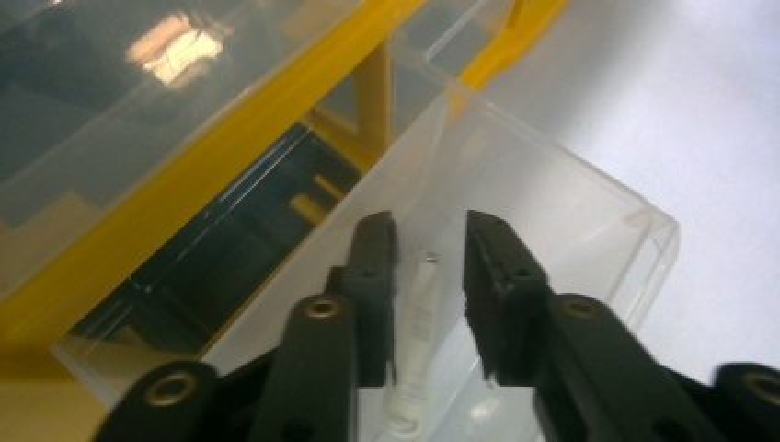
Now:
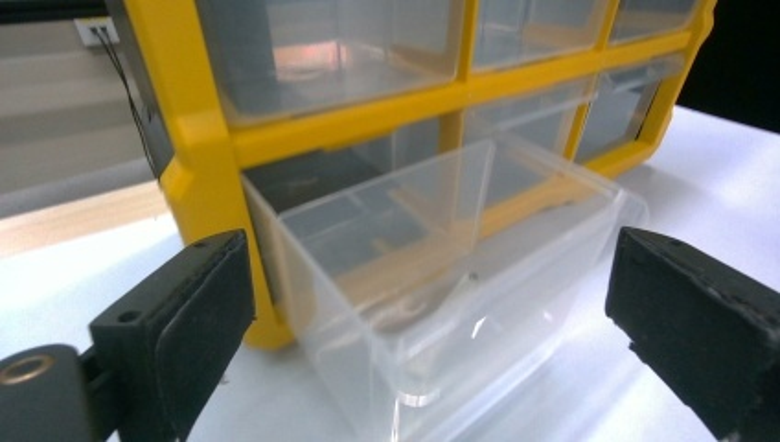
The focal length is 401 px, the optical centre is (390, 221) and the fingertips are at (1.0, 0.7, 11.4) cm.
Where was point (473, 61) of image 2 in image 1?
out of view
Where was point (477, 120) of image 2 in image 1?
[407, 51]
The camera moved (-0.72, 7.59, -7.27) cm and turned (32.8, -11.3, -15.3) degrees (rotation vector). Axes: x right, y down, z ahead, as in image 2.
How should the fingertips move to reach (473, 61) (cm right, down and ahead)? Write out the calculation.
Match in image 1: out of view, so can't triangulate
Estimated depth ≈ 20.4 cm
Right of the camera = (x − centre x) × depth / focal length = (473 − 390) × 20.4 / 401 = 4.2 cm
Down from the camera = (y − centre y) × depth / focal length = (61 − 221) × 20.4 / 401 = -8.1 cm
Offset = (right, down, depth) − fingertips = (4.2, -8.1, 20.4) − (1.0, 0.7, 11.4) = (3.2, -8.8, 9.0) cm
Between the fingers? no
